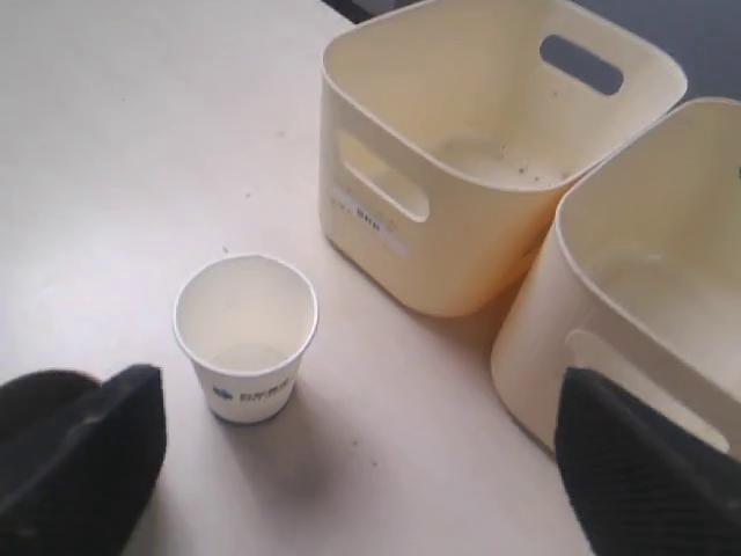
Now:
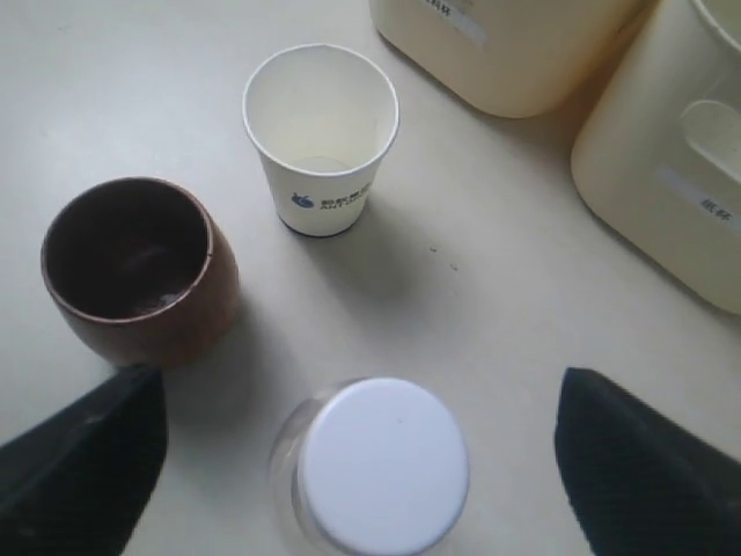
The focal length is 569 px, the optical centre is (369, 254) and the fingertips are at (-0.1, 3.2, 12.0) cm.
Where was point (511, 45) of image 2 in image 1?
[428, 261]
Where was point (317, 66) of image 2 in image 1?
[248, 276]
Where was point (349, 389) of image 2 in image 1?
out of view
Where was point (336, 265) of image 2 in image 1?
[256, 456]
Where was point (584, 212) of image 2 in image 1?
[502, 411]
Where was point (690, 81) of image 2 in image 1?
[567, 314]
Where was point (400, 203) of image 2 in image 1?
[326, 392]
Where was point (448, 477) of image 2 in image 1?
out of view
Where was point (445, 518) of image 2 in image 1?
out of view
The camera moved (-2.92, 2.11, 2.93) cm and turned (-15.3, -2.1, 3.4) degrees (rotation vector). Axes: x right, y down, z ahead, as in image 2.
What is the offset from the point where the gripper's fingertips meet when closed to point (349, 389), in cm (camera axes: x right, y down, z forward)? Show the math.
Same point in image 1: out of view, so can't triangulate
Depth by eye ≈ 13.8 cm
Right of the camera = (x − centre x) × depth ÷ focal length = (349 − 369) × 13.8 ÷ 569 = -0.5 cm
Down from the camera = (y − centre y) × depth ÷ focal length = (389 − 254) × 13.8 ÷ 569 = 3.3 cm
Offset = (right, down, depth) − fingertips = (-0.5, 3.3, 13.8) − (-0.1, 3.2, 12.0) = (-0.4, 0.1, 1.8) cm
Between the fingers? no
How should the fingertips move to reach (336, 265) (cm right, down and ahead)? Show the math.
Same point in image 1: (256, 456)
Lens distortion: small
With the camera's turn undone = (256, 456) rotated by (15.3, 2.1, -3.4) degrees = (290, 301)
Shift in x = 290 − 336 = -46 px
Pixels from centre = 290 − 369 = -79 px
Depth = (focal length × move right − pixels from centre × move ahead) ÷ shift = (569 × (-2.92) − (-79) × 2.93) ÷ (-46) = (-1661.48 − (-231.47)) ÷ (-46) = -1430.01 ÷ (-46) = 31.1 cm
Right of the camera = (x − centre x) × depth ÷ focal length = (336 − 369) × 31.1 ÷ 569 = -1.8 cm
Down from the camera = (y − centre y) × depth ÷ focal length = (265 − 254) × 31.1 ÷ 569 = 0.6 cm
Offset = (right, down, depth) − fingertips = (-1.8, 0.6, 31.1) − (-0.1, 3.2, 12.0) = (-1.7, -2.6, 19.1) cm
Between the fingers? no
